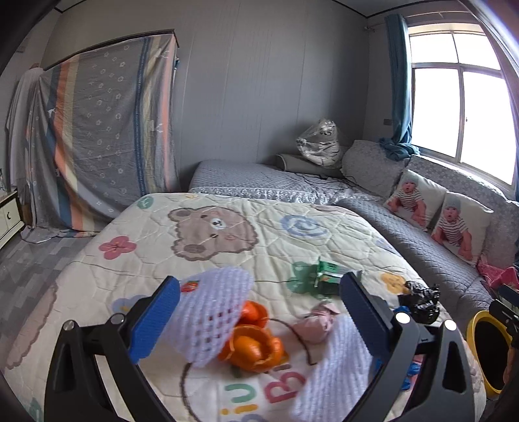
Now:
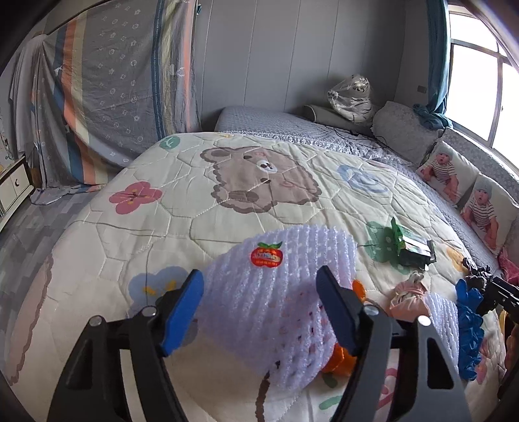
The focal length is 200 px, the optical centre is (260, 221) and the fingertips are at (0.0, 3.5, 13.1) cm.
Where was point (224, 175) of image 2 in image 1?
[183, 232]
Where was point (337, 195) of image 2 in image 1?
[273, 243]
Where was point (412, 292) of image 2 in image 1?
[315, 313]
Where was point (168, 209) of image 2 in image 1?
[140, 257]
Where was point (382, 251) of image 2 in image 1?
[304, 285]
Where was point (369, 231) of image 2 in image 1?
[294, 270]
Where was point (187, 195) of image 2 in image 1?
[154, 247]
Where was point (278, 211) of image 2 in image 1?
[217, 259]
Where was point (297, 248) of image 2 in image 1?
[207, 282]
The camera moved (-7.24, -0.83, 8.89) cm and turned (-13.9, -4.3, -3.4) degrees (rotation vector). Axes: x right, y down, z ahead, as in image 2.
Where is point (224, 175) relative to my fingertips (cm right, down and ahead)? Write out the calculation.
In image 1: (183, 232)
Lens distortion: too large to triangulate
Estimated depth ≈ 31.8 cm
Right of the camera ≈ -5.8 cm
Down from the camera ≈ -7.5 cm
Offset = (right, down, depth) − fingertips = (-5.8, -7.5, 31.8) − (0.0, 3.5, 13.1) = (-5.8, -11.0, 18.7) cm
Between the fingers? no
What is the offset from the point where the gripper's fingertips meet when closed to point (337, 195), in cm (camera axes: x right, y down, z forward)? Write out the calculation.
In image 1: (273, 243)
Lens distortion: too large to triangulate
Estimated depth ≈ 31.6 cm
Right of the camera ≈ 13.0 cm
Down from the camera ≈ -4.3 cm
Offset = (right, down, depth) − fingertips = (13.0, -4.3, 31.6) − (0.0, 3.5, 13.1) = (13.0, -7.8, 18.5) cm
Between the fingers? no
